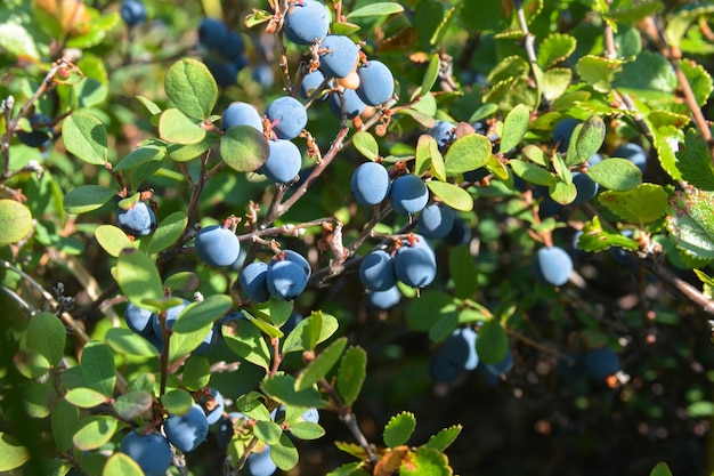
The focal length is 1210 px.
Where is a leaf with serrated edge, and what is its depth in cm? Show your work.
Location: (351, 374)
Opposite edges: (346, 405), (357, 347)
Span in pixels = √((357 - 346)² + (405 - 347)²) = 59 px
Real span ≈ 1.2 cm
Distance = focal length × real span / span in pixels = 1210 × 1.2 / 59 = 24.6 cm
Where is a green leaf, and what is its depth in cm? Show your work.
Location: (637, 203)
Opposite edges: (598, 200), (666, 203)
Span in pixels = √((666 - 598)² + (203 - 200)²) = 68 px
Real span ≈ 1.7 cm
Distance = focal length × real span / span in pixels = 1210 × 1.7 / 68 = 30.2 cm
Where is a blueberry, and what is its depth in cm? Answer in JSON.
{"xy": [187, 429], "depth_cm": 25.8}
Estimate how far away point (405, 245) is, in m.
0.29
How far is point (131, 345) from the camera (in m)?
0.24
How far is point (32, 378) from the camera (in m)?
0.28
